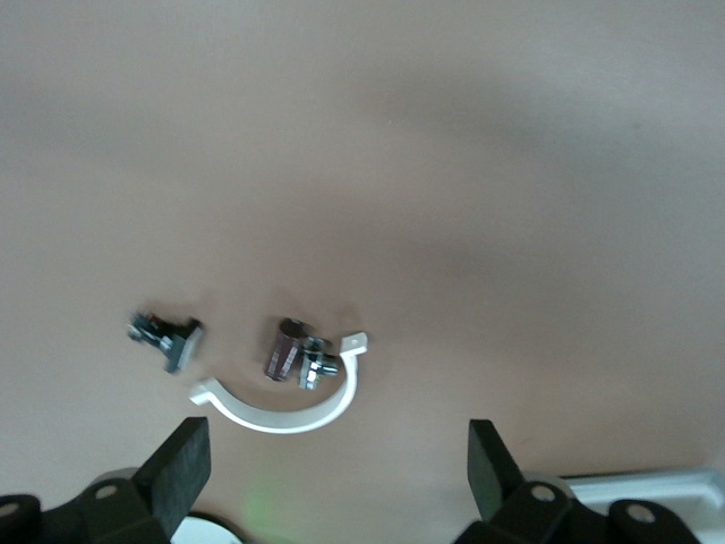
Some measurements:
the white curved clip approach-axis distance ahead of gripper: 13 inches
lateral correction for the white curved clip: left
